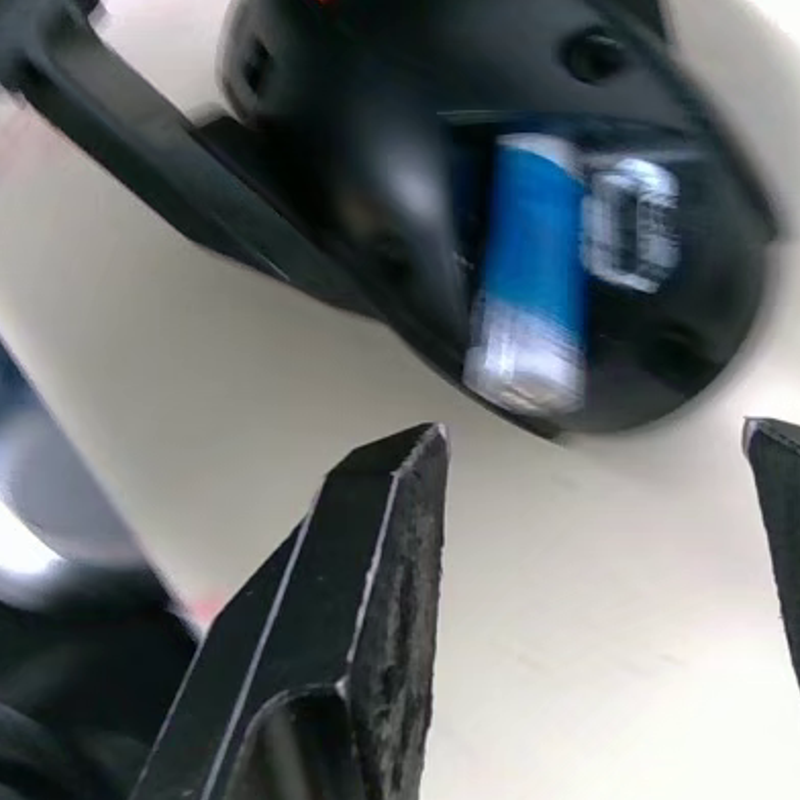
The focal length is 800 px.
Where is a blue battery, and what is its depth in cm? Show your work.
Pixel: (525, 364)
Edge pixels: (525, 135), (525, 413)
Span in the image = 413 - 135 = 278 px
Actual span: about 4.2 cm
Depth = focal length * actual span / span in the image = 800 * 4.2 / 278 = 12.1 cm
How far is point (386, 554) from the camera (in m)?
0.068
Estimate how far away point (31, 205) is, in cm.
18.7
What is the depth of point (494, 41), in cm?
12.0
